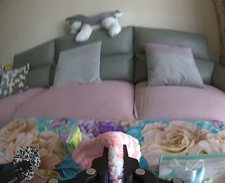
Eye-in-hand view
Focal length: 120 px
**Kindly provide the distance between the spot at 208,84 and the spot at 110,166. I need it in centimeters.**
113.8 cm.

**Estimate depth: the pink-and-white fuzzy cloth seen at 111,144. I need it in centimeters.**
10.1 cm.

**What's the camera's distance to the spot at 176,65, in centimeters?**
73.0 cm.

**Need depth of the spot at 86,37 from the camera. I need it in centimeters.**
101.0 cm.

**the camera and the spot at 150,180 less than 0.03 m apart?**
Nope.

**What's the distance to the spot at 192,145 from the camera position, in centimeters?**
25.6 cm.

